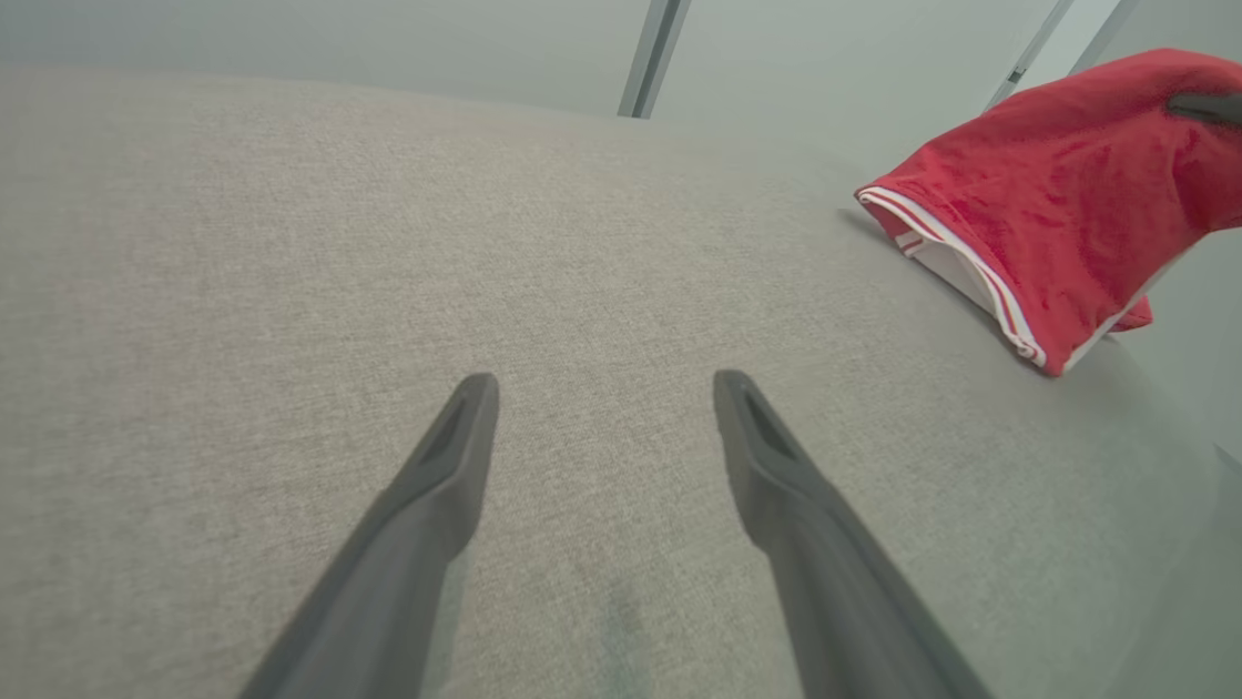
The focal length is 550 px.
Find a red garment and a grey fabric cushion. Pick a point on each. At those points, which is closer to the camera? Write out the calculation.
Red garment: pixel (1071, 189), depth ≈ 34.0 cm
Grey fabric cushion: pixel (228, 259), depth ≈ 18.3 cm
Compare the depths: 18.3 < 34.0
Closer to the camera: grey fabric cushion
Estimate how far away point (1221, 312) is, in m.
0.930
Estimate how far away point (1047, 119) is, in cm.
34.6
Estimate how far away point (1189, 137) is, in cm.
30.0
